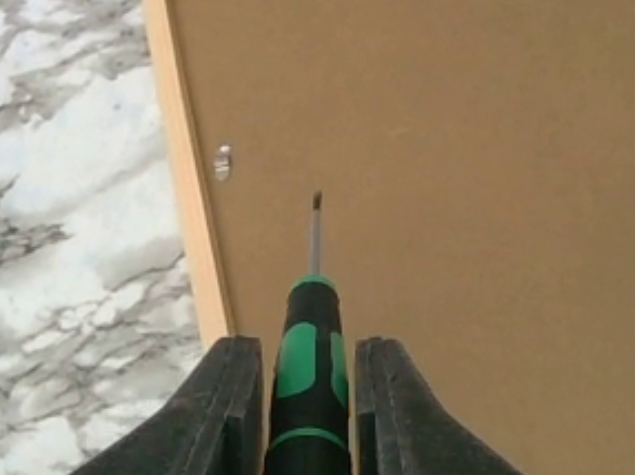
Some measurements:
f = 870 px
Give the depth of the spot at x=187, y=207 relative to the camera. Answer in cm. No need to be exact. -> 46
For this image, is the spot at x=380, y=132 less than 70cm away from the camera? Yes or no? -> Yes
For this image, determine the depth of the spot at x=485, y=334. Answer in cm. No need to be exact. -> 40
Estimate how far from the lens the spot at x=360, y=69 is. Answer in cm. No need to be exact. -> 46
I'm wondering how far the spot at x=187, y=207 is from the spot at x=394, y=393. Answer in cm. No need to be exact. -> 36
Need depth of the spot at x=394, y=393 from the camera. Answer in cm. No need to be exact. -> 11
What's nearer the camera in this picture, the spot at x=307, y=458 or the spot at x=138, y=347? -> spot at x=307, y=458
